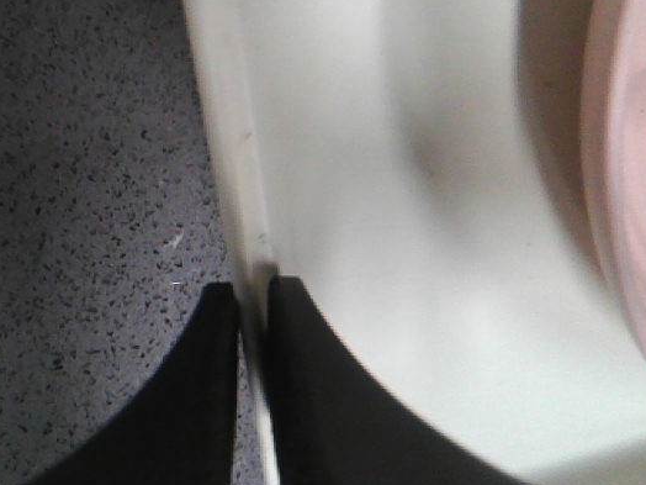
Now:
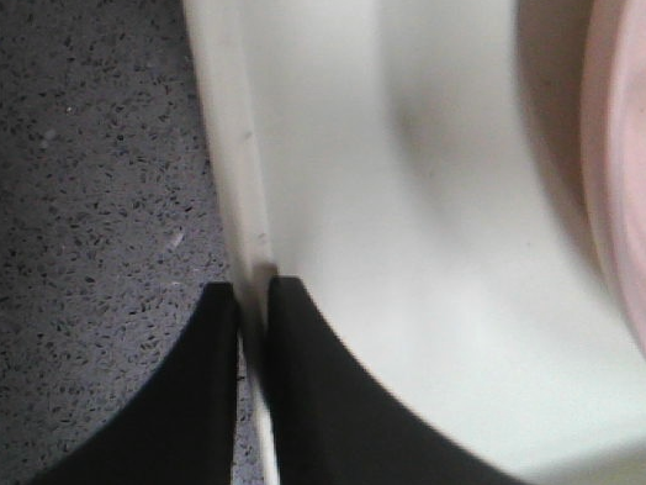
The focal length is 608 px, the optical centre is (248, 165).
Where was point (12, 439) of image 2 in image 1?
[55, 120]
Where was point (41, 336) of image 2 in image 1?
[89, 18]
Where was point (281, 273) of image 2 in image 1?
moved
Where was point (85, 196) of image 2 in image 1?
out of view
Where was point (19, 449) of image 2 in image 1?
[61, 131]
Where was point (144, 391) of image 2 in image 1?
on the gripper
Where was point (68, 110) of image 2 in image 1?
out of view
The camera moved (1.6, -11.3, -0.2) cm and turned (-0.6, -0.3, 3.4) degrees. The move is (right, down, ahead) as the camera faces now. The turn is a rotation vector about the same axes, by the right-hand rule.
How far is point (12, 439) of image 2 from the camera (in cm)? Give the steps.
In image 1: (55, 120)
Lens distortion: small
Without the rotation = (55, 120) rotated by (0.6, 0.3, -3.4) degrees = (56, 125)
Disparity in y = 125 - 439 = -314 px
Pixels from centre = 125 - 165 = -40 px
Depth = (focal length * move down - pixels from centre * move ahead) / disparity = (608 * (-11.3) - (-40) * (-0.2)) / (-314) = (-6870.4 - 8) / (-314) = -6878.4 / (-314) = 21.9 cm
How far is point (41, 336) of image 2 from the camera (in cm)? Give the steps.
In image 1: (89, 18)
Lens distortion: small
Without the rotation = (89, 18) rotated by (0.6, 0.3, -3.4) degrees = (83, 21)
Disparity in y = 21 - 336 = -315 px
Pixels from centre = 21 - 165 = -144 px
Depth = (focal length * move down - pixels from centre * move ahead) / disparity = (608 * (-11.3) - (-144) * (-0.2)) / (-315) = (-6870.4 - 28.8) / (-315) = -6899.2 / (-315) = 21.9 cm
